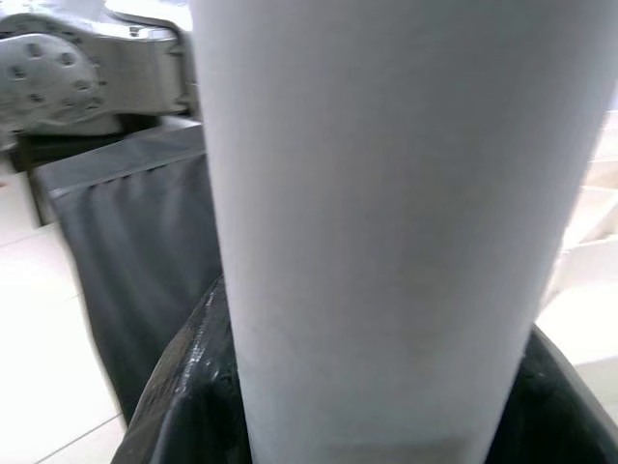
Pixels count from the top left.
Looking through the camera, the surface at (557,388) is about 6 centimetres away.
Looking through the camera, the surface at (50,81) is about 16 centimetres away.
The distance from the surface at (335,84) to the surface at (50,81) is 16 centimetres.
Measured from the camera, the surface at (300,217) is 5 centimetres away.
Measured from the camera, the surface at (229,342) is 6 centimetres away.
The surface at (103,91) sits 17 centimetres from the camera.
